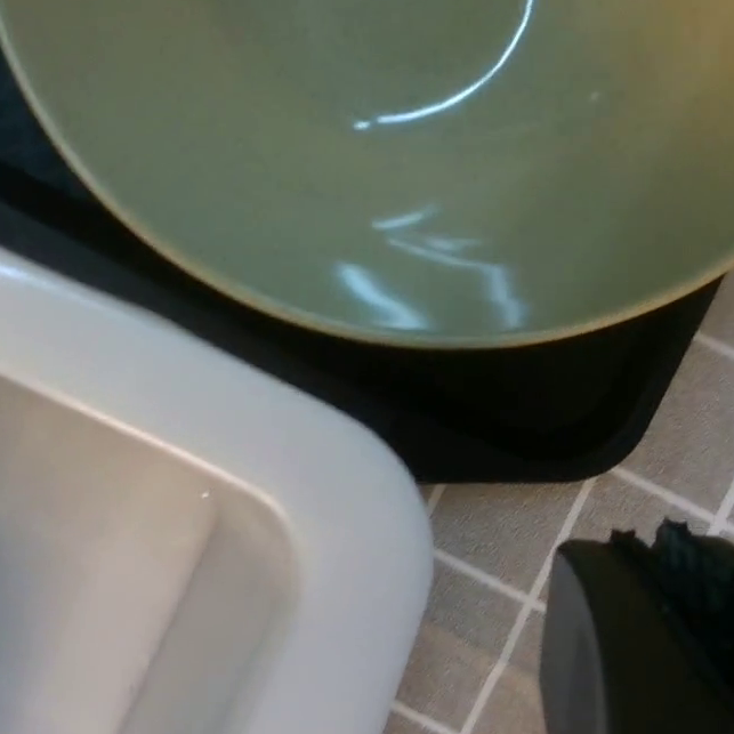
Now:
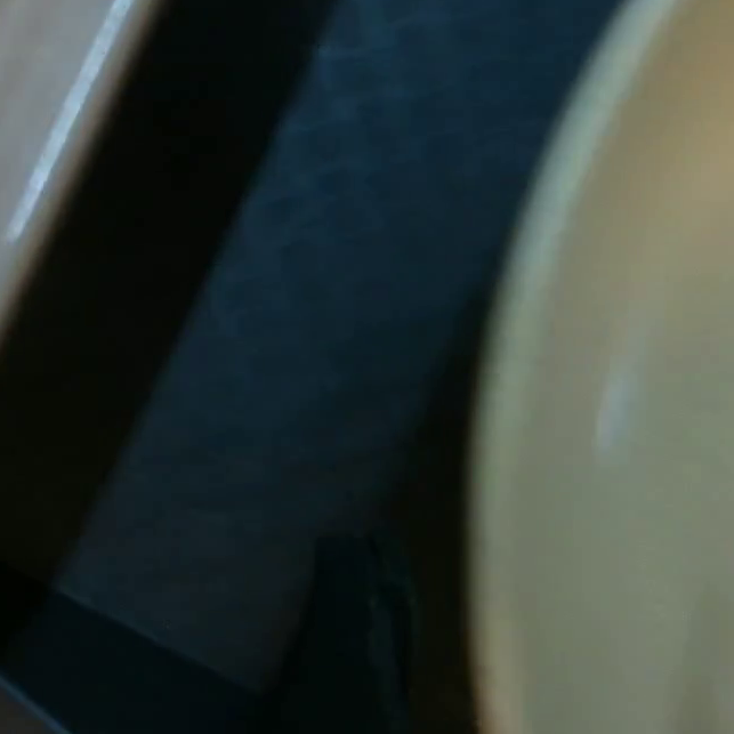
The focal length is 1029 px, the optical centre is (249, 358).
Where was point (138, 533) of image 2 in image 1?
out of view
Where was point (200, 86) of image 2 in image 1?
out of view
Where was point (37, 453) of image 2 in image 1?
out of view
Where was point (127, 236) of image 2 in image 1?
out of view
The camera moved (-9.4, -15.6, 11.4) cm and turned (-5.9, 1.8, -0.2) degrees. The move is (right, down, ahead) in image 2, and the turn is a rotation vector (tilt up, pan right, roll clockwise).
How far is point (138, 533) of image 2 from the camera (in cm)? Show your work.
Same point in image 1: out of view, so can't triangulate
Depth ≈ 18.7 cm
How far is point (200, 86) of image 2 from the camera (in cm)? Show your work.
Same point in image 1: out of view, so can't triangulate
Depth ≈ 18.4 cm
